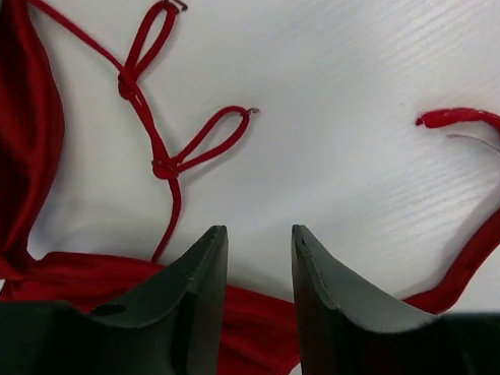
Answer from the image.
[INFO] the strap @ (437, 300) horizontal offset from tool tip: right by 90 millimetres
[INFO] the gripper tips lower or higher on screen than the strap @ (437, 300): higher
